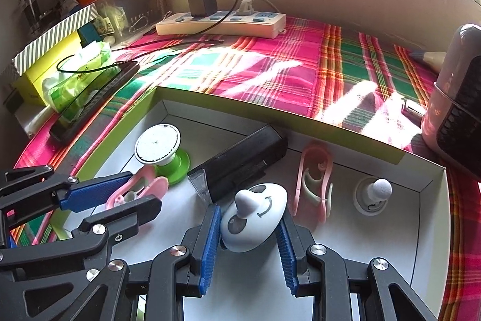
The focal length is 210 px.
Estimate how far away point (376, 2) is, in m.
0.27
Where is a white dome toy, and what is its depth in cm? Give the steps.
Pixel: (255, 214)
Edge pixels: (231, 250), (272, 183)
Apparent span = √((272 − 231)² + (250 − 183)²) = 79 px
Physical span ≈ 4.1 cm
Distance = focal length × physical span / apparent span = 210 × 4.1 / 79 = 10.9 cm
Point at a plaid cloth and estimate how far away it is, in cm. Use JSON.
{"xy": [352, 81], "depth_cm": 20.9}
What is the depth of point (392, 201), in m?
0.12
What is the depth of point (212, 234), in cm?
9.1
